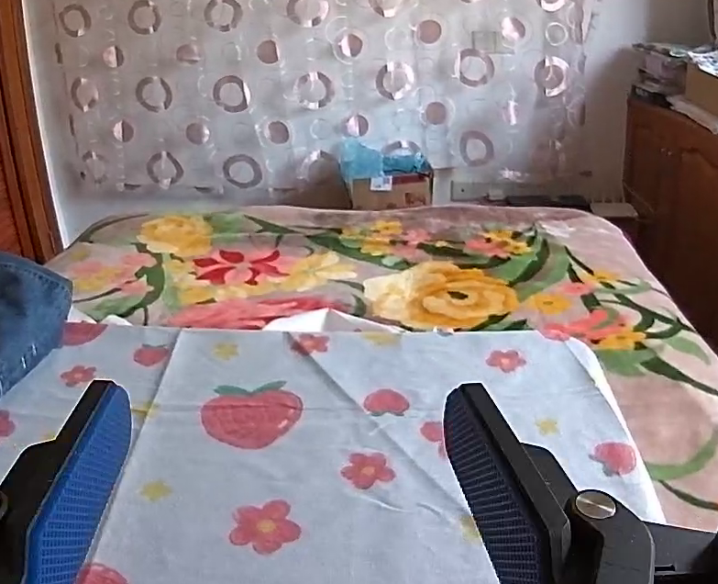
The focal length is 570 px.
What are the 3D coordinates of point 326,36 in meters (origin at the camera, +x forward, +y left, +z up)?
(2.019, 0.105, 0.961)

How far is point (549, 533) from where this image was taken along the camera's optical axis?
0.078 m

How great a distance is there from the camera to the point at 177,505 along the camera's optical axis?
9.70 inches

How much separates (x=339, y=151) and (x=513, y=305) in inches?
49.79

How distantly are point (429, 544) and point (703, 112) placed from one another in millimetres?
1906

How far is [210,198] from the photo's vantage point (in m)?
2.291

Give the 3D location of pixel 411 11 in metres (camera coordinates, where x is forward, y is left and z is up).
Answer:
(1.978, -0.220, 1.044)

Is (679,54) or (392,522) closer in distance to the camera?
(392,522)

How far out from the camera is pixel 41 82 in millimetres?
2023

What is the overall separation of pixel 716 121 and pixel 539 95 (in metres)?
0.752

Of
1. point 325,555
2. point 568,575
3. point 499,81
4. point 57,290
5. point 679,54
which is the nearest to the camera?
point 568,575

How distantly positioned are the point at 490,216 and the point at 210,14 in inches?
51.11

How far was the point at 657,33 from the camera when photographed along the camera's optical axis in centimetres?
196.6

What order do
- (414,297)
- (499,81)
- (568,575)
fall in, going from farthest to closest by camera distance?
(499,81), (414,297), (568,575)

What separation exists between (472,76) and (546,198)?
0.551 meters

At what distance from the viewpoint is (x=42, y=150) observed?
2135 millimetres

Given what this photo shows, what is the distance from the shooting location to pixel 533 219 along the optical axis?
1570 mm

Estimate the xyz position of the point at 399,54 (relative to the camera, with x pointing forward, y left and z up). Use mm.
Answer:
(2060, -170, 897)

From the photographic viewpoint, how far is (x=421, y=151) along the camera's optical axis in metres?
2.216

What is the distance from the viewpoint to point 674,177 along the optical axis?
1793 millimetres

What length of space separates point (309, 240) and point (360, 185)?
0.656 metres

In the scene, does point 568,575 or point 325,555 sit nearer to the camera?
point 568,575
